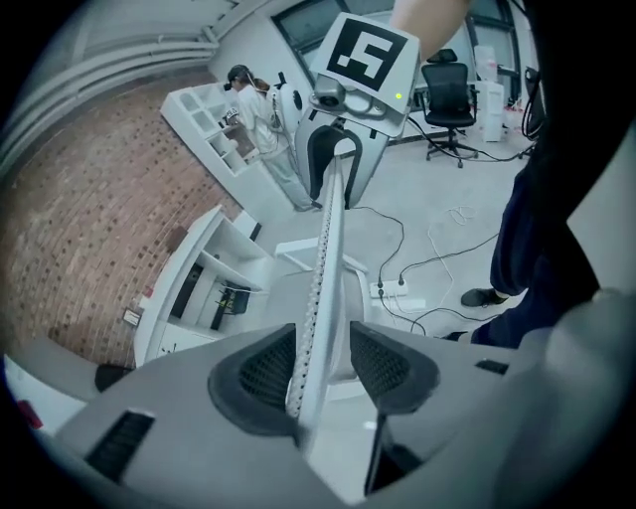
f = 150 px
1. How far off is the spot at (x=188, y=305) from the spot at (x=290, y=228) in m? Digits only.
1.28
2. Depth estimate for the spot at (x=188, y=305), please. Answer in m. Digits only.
1.01
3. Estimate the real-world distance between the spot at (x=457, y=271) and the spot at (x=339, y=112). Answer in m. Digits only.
1.03
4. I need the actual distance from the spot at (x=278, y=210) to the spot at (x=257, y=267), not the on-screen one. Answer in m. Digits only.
0.75
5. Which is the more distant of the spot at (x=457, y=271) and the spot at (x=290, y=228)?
spot at (x=290, y=228)
